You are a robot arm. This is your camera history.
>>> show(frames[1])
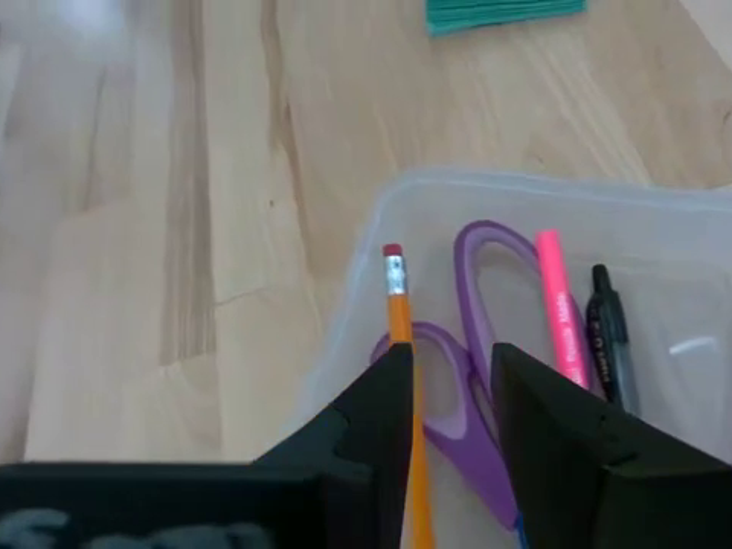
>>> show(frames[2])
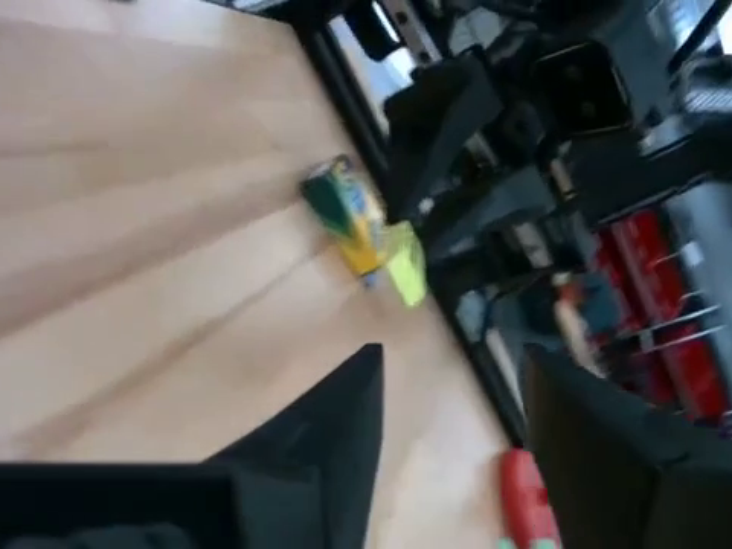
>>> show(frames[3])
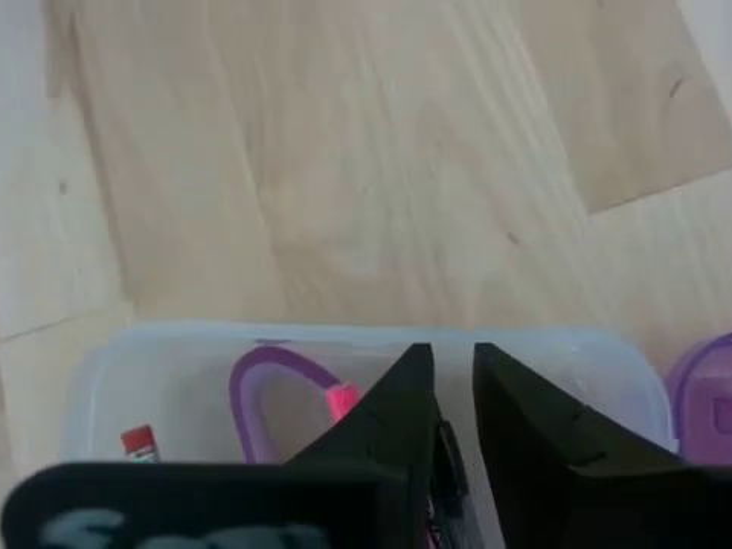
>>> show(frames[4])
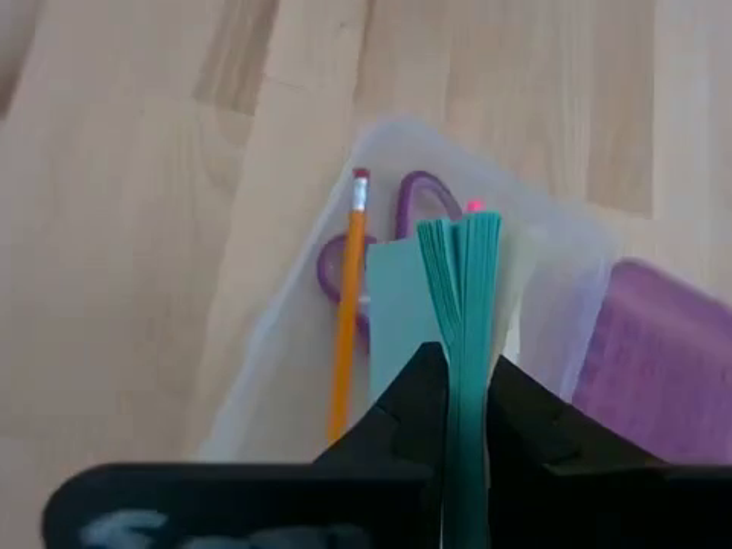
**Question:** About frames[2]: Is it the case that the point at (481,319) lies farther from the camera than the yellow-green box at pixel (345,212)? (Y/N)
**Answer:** Y

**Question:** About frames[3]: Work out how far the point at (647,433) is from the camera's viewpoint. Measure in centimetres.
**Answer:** 12.9

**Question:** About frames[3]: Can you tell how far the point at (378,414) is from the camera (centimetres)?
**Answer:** 7.1

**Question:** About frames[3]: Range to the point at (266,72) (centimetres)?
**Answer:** 16.4

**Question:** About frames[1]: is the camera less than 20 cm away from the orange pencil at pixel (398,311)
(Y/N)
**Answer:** Y

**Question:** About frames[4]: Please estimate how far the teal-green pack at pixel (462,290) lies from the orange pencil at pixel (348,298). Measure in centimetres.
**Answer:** 14.6

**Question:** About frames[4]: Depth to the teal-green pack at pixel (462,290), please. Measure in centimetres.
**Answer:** 9.1

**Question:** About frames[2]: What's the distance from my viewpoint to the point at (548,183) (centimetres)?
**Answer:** 25.2

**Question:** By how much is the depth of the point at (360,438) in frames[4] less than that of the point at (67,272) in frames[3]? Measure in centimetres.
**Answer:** 10.0

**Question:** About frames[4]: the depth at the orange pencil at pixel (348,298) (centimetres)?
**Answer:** 23.4

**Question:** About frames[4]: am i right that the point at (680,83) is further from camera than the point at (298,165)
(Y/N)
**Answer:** Y

